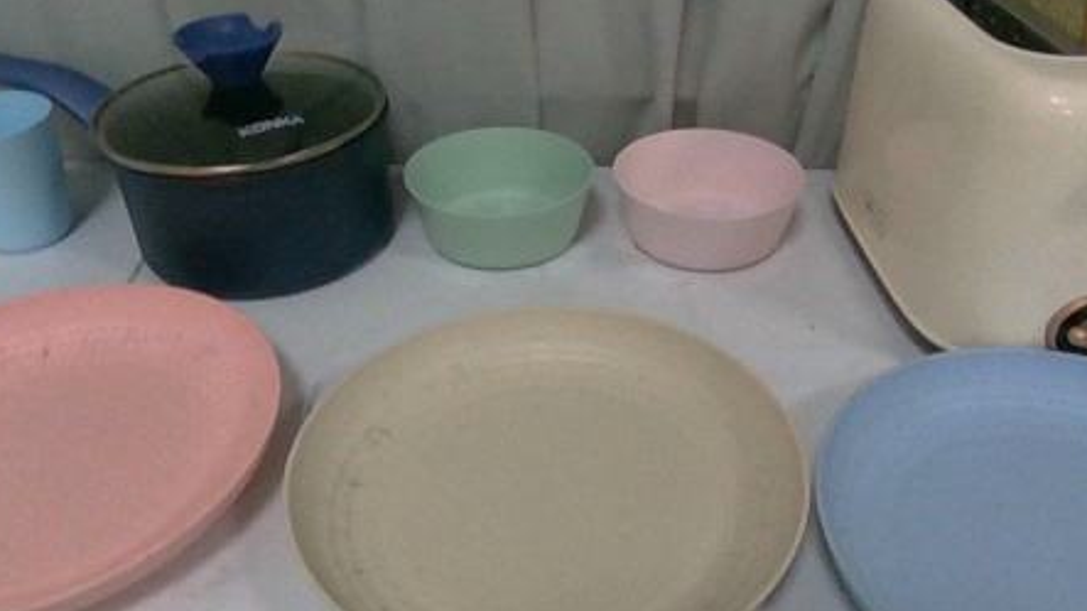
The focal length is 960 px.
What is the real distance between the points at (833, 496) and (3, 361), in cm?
42.6
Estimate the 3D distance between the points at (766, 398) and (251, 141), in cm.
32.3
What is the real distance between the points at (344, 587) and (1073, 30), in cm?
43.8
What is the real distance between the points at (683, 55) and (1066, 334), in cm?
29.4
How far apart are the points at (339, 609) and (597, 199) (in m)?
0.332
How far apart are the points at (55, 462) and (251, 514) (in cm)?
9.2
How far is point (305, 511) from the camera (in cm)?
39.9
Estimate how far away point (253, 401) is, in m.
0.475
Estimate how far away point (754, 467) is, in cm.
44.4
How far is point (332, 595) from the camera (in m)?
0.371
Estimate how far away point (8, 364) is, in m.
0.505
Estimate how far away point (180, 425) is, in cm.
49.1
